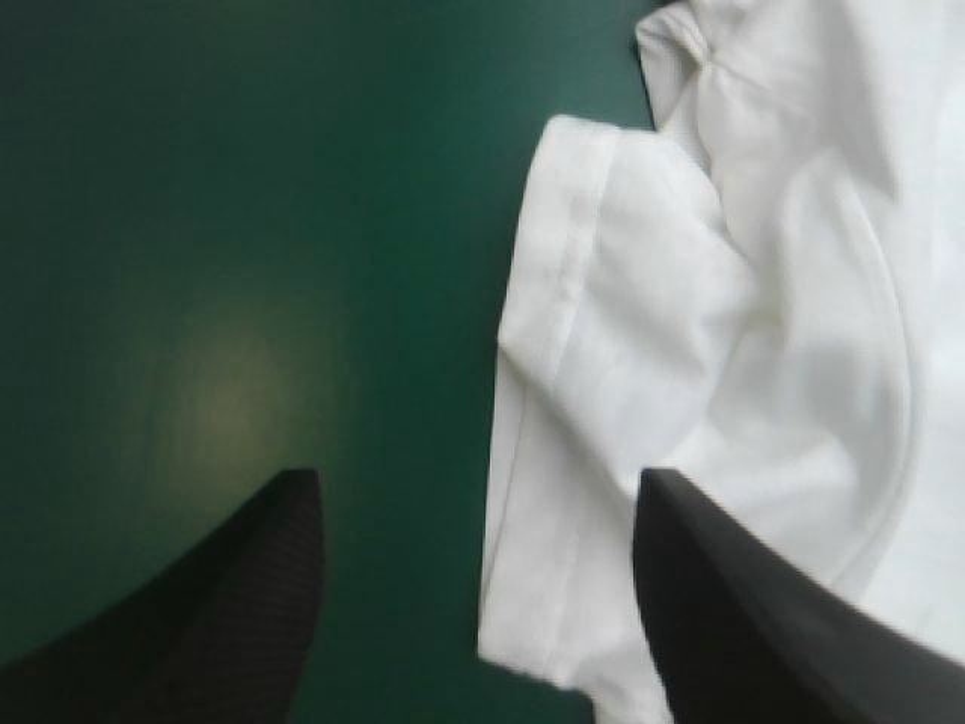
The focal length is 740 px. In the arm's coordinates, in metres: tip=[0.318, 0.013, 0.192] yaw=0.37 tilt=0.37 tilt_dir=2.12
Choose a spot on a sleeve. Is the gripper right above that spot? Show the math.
Sleeve: at (566, 379)
Spot straight below the gripper: (505, 422)
Offset right in the picture ≈ 0.019 m
Offset up in the picture ≈ 0.014 m
Picture right, in the arm's axes = (cos(yaw), sin(yaw)) = (cos(0.37), sin(0.37)) = (0.932, 0.362)
Picture up, in the arm's axes = (-sin(yaw), cos(yaw)) = (-0.362, 0.932)
Move = offset right × picture right + offset up × picture up = 0.019 × (0.932, 0.362) + 0.014 × (-0.362, 0.932) = (0.013, 0.020) m
Goal = tip + move = (0.318, 0.013) + (0.013, 0.020) = (0.331, 0.033) m
Length of the move = √(0.013² + 0.020²) = 0.024 m
Lined up (within 0.02 m)? 0.024 ≥ 0.02, so no
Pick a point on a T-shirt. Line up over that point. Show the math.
T-shirt: at (813, 303)
Spot straight below the gripper: (505, 422)
Offset right in the picture ≈ 0.087 m
Offset up in the picture ≈ 0.035 m
Picture right, in the arm's axes = (cos(yaw), sin(yaw)) = (cos(0.37), sin(0.37)) = (0.932, 0.362)
Picture up, in the arm's axes = (-sin(yaw), cos(yaw)) = (-0.362, 0.932)
Move = offset right × picture right + offset up × picture up = 0.087 × (0.932, 0.362) + 0.035 × (-0.362, 0.932) = (0.068, 0.064) m
Goal = tip + move = (0.318, 0.013) + (0.068, 0.064) = (0.386, 0.077) m
Length of the move = √(0.068² + 0.064²) = 0.093 m
Lined up already (within 0.02 m)? 0.093 ≥ 0.02, so no
